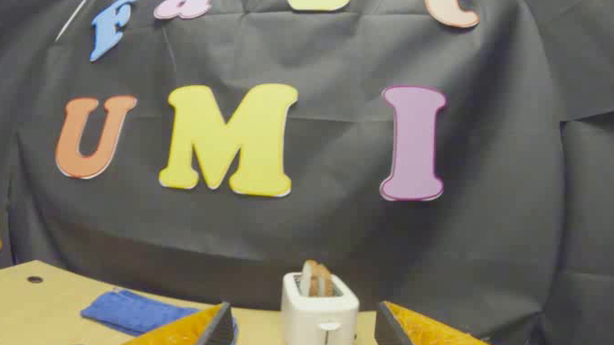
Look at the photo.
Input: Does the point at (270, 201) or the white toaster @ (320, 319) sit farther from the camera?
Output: point at (270, 201)
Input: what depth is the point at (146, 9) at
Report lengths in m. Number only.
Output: 0.755
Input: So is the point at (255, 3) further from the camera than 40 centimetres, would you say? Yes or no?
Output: yes
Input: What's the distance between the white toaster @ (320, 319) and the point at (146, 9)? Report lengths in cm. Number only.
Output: 116.2
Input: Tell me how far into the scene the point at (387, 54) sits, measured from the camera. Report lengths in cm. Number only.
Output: 66.3
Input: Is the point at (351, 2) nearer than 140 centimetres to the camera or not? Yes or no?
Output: yes
